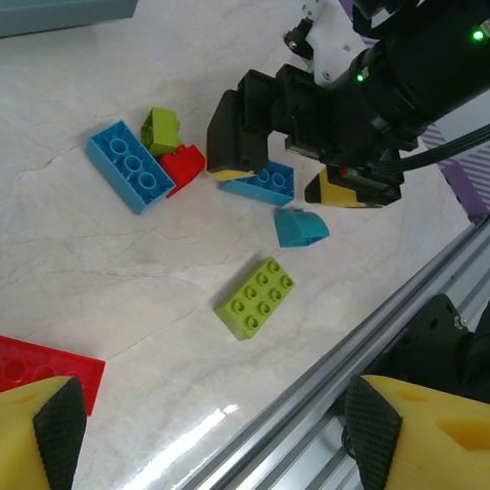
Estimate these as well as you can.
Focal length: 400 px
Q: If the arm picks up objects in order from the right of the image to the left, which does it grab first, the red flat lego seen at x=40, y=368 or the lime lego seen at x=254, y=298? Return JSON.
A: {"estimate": "the lime lego"}
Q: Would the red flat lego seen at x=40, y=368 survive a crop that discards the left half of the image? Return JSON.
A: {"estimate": "no"}
